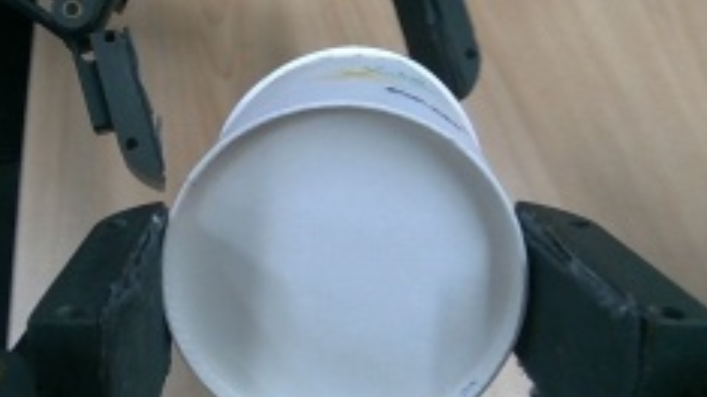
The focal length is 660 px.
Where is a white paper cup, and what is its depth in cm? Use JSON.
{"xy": [347, 251], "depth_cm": 8.8}
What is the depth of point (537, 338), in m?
0.091
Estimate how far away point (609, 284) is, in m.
0.078
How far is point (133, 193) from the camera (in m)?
0.293
